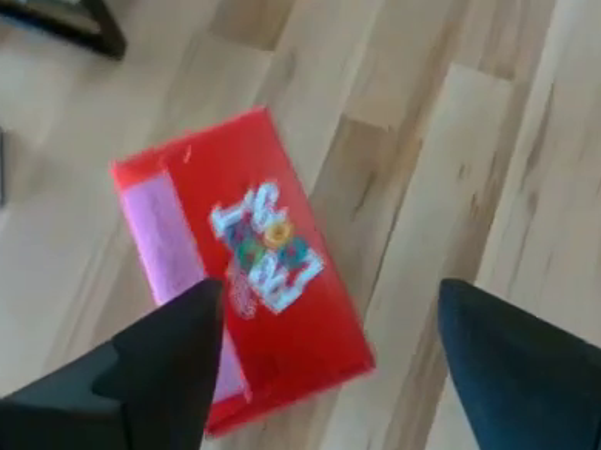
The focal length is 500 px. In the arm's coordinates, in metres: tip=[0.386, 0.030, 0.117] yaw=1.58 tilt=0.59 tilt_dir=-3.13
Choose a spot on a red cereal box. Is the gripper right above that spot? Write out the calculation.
Red cereal box: pixel (219, 218)
Where the gripper would land: (336, 305)
Error right in the image ≈ -0.028 m
Error up in the image ≈ 0.020 m
Image right, in the arm's axes = (cos(yaw), sin(yaw)) = (cos(1.58), sin(1.58)) = (-0.009, 1.000)
Image up, in the arm's axes = (-sin(yaw), cos(yaw)) = (-1.000, -0.009)
Move = error right × image right + error up × image up = -0.028 × (-0.009, 1.000) + 0.020 × (-1.000, -0.009) = (-0.020, -0.028) m
Goal = tip + move = (0.386, 0.030) + (-0.020, -0.028) = (0.366, 0.002) m
Distance to move = √((-0.020)² + (-0.028)²) = 0.034 m
Lined up (within 0.02 m)? 0.034 ≥ 0.02, so no
